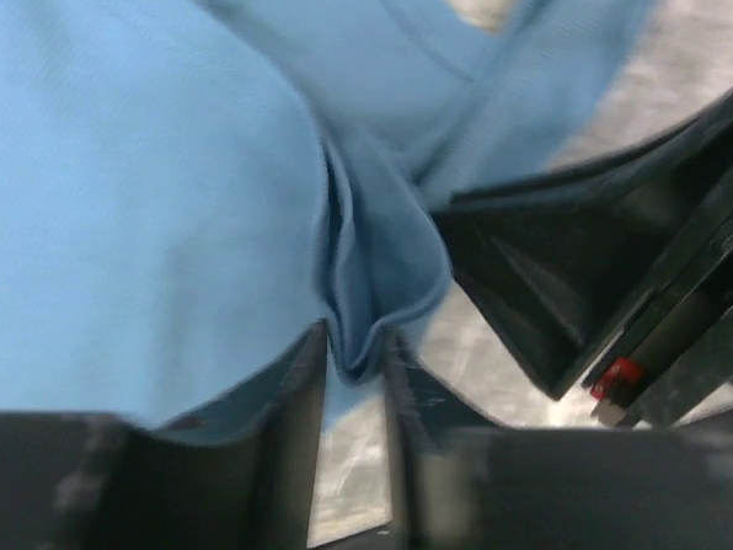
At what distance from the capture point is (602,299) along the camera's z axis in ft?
0.441

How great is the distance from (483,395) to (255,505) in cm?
19.1

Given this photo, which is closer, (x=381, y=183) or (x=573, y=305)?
(x=573, y=305)

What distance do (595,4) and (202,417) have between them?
205 mm

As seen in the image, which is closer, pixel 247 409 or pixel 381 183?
pixel 247 409

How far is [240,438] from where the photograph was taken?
74mm

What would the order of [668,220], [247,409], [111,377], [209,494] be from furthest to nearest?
[111,377] > [668,220] > [247,409] > [209,494]

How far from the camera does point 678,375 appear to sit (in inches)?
4.54

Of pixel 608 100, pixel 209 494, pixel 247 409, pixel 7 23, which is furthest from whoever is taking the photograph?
pixel 608 100

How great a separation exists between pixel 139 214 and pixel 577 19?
0.177m

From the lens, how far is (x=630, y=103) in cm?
22.8

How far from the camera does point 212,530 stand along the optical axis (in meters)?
0.064

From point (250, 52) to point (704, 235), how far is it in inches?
5.36

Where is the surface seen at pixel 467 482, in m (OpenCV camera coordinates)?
(0.010, 0.020, 0.046)

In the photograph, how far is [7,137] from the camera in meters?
0.138

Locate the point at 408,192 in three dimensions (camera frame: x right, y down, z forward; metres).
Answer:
(0.015, -0.029, 0.171)

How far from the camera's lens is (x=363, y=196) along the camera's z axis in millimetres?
177

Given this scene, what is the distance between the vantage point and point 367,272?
0.574ft

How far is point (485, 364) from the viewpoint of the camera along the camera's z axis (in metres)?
0.249

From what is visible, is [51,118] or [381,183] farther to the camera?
[381,183]

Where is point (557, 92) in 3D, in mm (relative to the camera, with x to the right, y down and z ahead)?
(78, -74, 195)

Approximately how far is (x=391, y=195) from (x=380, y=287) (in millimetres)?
33

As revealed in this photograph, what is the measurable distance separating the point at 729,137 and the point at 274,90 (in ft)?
0.411
